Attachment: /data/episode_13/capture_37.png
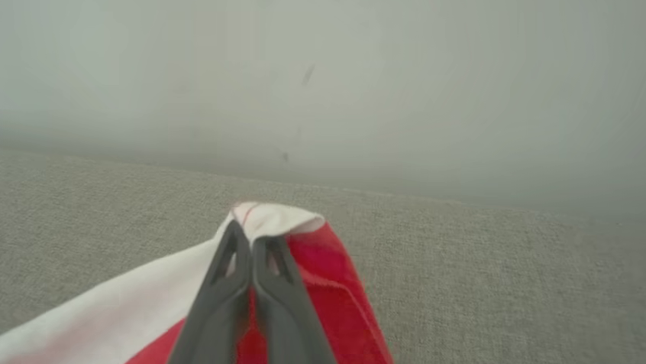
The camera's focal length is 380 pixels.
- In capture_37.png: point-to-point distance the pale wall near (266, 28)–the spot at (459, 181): 20.5 cm
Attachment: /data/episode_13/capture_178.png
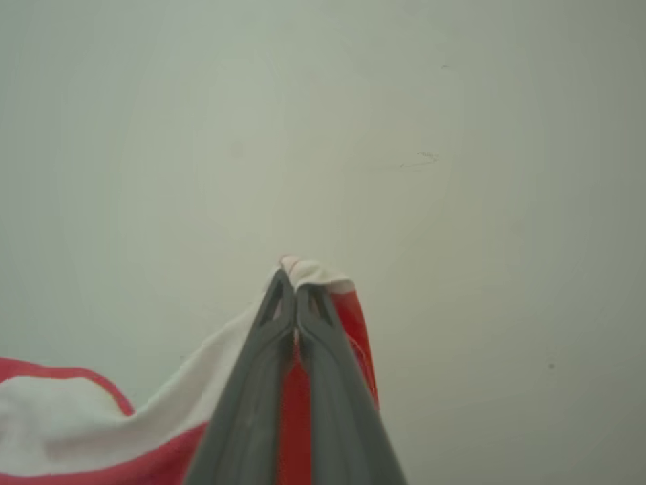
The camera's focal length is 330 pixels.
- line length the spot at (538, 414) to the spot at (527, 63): 45.6 cm
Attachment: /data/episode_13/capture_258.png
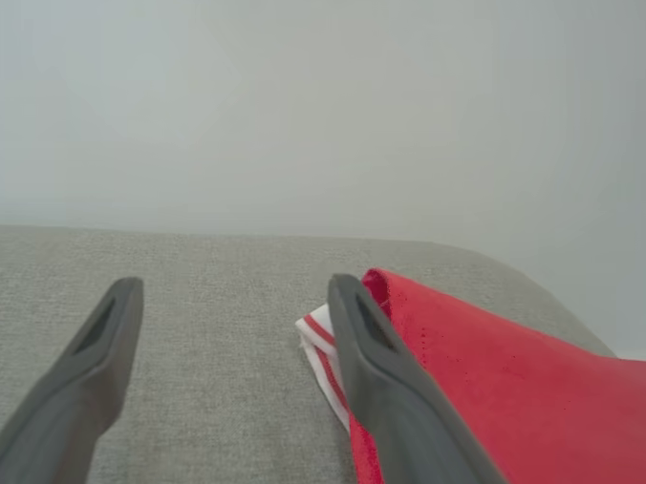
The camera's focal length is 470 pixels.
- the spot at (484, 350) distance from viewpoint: 18.8 cm
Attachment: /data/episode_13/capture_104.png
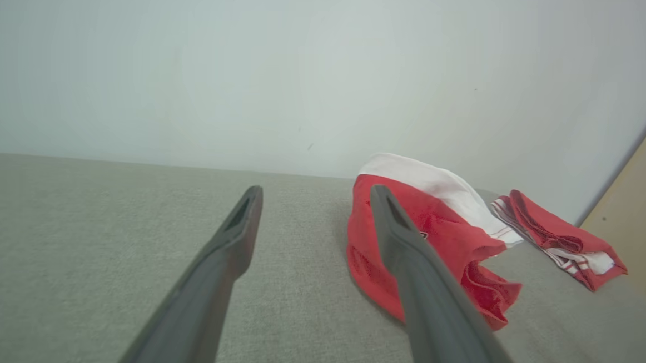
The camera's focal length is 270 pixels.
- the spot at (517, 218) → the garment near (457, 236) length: 30.6 cm
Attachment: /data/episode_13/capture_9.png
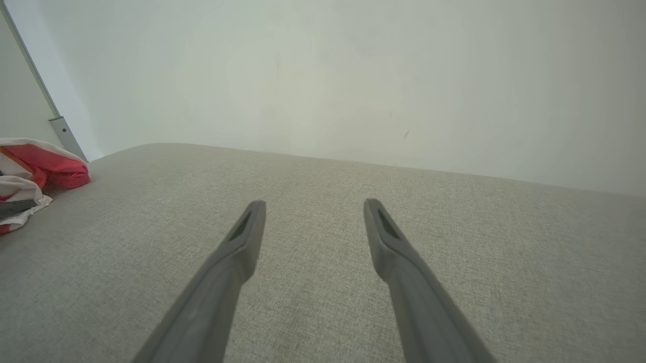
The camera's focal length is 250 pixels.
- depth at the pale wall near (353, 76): 45.7 cm
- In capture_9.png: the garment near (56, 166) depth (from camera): 31.7 cm
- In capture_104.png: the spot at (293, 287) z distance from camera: 23.1 cm
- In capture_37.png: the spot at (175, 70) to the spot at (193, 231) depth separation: 14.6 cm
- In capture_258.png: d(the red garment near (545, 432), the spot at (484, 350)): 3.4 cm
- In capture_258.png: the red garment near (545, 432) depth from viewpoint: 17.0 cm
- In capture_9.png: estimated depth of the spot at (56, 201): 31.4 cm
